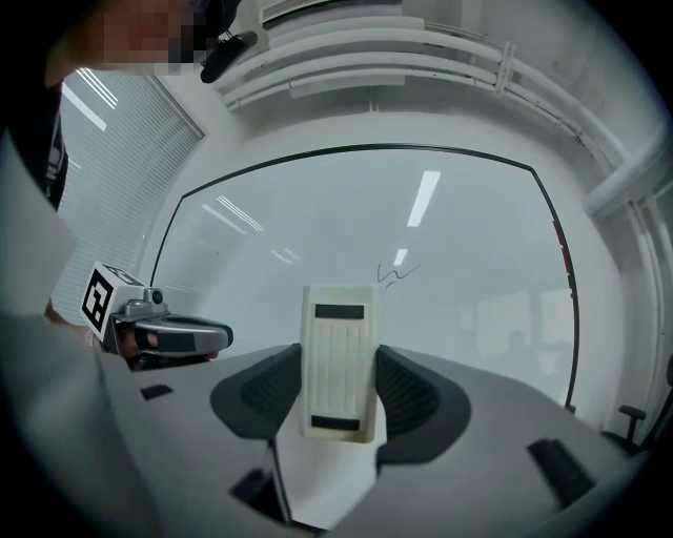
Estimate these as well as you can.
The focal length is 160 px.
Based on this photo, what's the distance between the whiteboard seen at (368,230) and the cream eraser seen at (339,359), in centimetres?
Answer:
~20.6 centimetres
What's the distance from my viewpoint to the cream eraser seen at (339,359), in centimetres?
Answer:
About 9.4 centimetres from the camera.
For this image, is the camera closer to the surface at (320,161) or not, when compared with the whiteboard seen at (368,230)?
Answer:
no
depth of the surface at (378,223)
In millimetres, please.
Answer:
Close to 255 millimetres.
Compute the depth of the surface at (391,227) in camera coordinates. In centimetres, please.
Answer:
The surface at (391,227) sits about 24.7 centimetres away.
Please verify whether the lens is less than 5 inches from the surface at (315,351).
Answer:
yes
